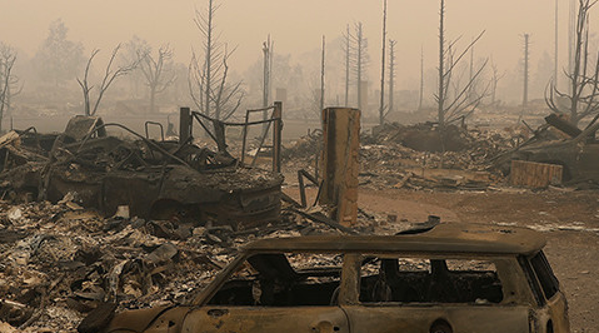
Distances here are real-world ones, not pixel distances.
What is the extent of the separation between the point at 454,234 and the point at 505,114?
53.5m

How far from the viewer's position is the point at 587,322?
758 centimetres

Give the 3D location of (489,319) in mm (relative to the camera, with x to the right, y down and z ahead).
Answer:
(1113, 897, 4685)

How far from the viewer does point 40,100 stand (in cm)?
7948

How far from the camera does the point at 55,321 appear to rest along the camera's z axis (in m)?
7.26

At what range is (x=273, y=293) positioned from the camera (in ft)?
19.0

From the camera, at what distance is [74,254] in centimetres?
954

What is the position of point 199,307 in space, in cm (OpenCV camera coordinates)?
(-65, 91, 519)

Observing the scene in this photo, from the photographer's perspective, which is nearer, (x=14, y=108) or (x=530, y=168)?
(x=530, y=168)

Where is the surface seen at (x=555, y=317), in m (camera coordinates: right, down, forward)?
(1.57, 0.92, 4.90)

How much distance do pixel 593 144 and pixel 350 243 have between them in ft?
50.8

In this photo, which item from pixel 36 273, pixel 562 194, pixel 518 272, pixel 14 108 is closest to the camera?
pixel 518 272

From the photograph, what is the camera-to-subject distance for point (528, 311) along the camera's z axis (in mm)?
4658

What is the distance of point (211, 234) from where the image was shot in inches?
463

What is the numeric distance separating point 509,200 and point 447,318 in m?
12.7

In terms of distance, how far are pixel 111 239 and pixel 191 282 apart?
2.27m

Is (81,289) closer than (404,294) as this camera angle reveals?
No

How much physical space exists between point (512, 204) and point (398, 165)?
8.95m

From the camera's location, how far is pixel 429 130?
2967 centimetres

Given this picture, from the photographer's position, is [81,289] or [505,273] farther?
[81,289]

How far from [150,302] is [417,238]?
3.82 metres

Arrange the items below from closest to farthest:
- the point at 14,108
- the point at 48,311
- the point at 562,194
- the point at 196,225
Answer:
the point at 48,311, the point at 196,225, the point at 562,194, the point at 14,108

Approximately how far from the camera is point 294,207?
1407cm
